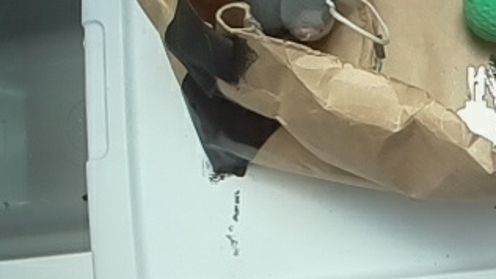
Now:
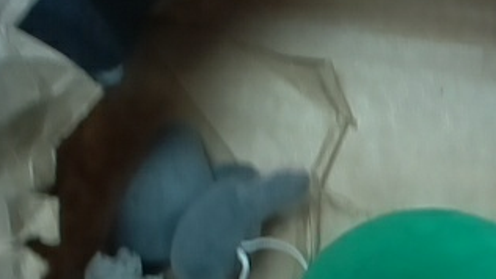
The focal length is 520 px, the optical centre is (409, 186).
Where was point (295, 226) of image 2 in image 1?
[357, 7]
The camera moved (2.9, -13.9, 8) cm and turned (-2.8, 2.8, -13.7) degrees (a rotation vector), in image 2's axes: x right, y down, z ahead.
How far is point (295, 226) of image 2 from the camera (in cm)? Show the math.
Match in image 1: (357, 7)
Lens distortion: small
Corrected for the turn = (357, 7) rotated by (2.8, -2.8, 13.7) degrees = (378, -33)
Disparity in y = -33 - 226 = -259 px
Pixels from centre = -33 - 186 = -219 px
Depth = (focal length * move down - pixels from centre * move ahead) / disparity = (520 * (-13.9) - (-219) * 8) / (-259) = (-7228 - (-1752)) / (-259) = -5476 / (-259) = 21.1 cm
